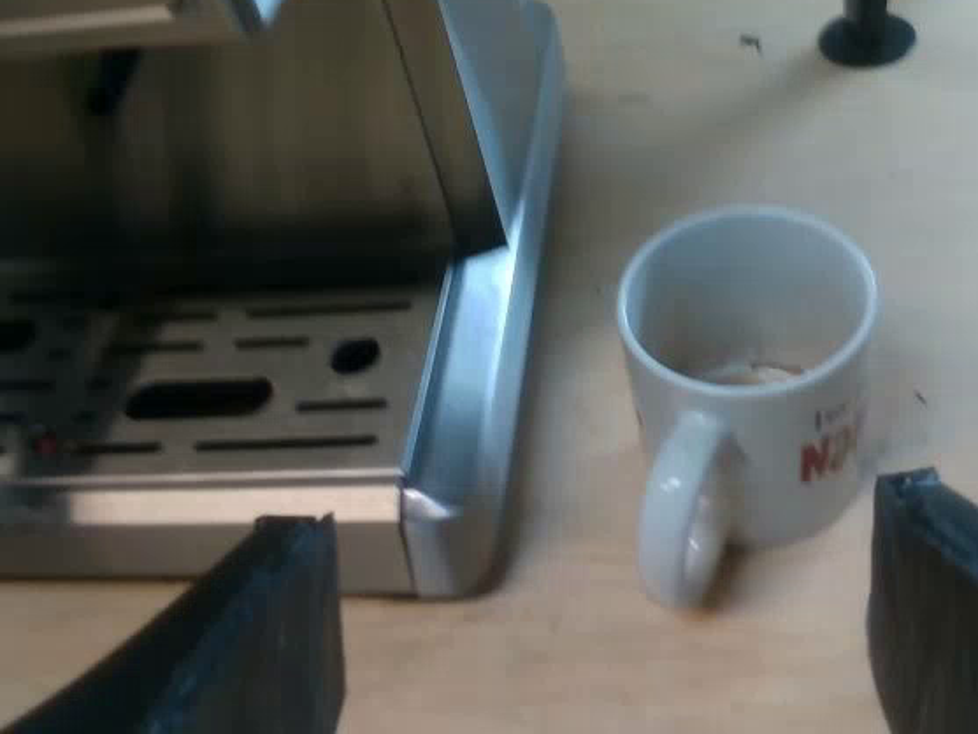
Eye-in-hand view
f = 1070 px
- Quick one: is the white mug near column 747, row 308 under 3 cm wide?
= no
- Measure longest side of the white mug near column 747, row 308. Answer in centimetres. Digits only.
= 11.8
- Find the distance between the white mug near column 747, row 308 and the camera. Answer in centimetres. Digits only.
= 39.0
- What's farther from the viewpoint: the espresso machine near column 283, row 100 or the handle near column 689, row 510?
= espresso machine
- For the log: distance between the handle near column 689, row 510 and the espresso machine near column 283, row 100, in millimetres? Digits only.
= 211
